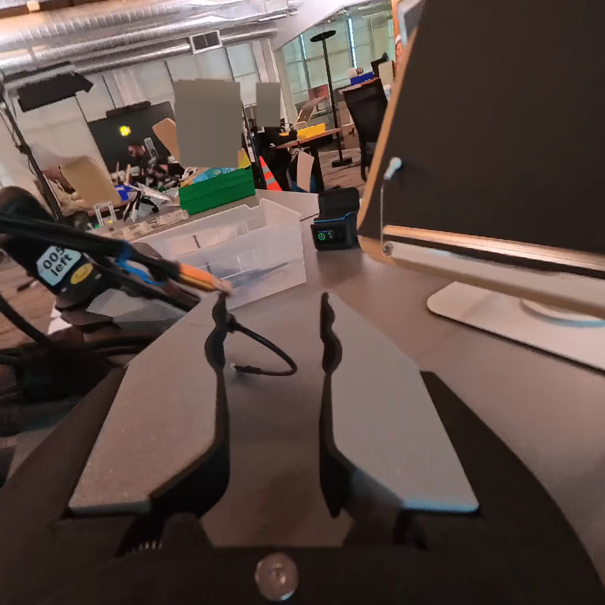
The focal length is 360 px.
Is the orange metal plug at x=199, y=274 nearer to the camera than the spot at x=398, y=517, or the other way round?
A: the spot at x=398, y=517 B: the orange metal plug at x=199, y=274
A
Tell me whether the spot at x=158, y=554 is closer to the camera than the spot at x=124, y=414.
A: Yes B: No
A
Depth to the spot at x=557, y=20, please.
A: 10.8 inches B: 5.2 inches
A
